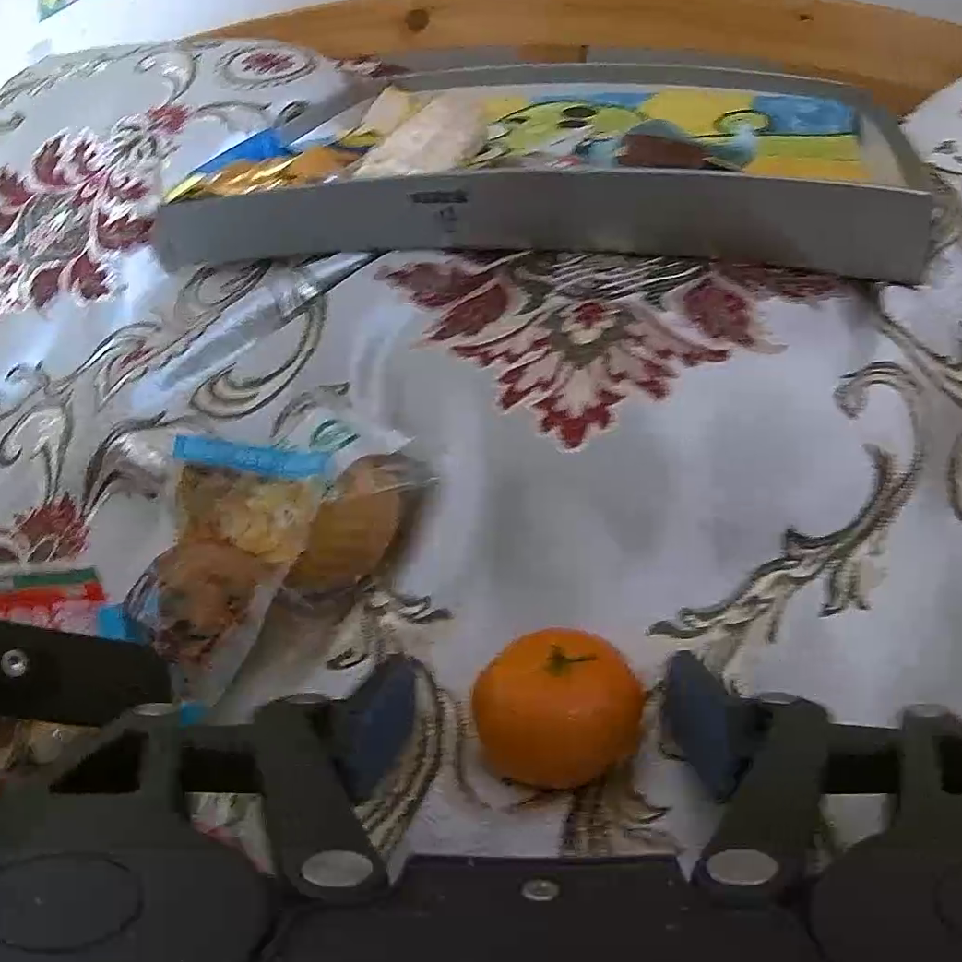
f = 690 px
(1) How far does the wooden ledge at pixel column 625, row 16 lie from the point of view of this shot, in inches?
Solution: 15.1 inches.
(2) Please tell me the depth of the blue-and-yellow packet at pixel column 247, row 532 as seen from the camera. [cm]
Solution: 17.8 centimetres.
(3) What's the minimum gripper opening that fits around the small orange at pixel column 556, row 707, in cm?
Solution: 3.7 centimetres.
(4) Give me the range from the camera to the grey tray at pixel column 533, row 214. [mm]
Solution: 238 millimetres.
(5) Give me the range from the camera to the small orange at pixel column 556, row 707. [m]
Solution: 0.135 metres.
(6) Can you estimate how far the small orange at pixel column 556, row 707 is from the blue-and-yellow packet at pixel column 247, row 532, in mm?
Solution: 100 millimetres.
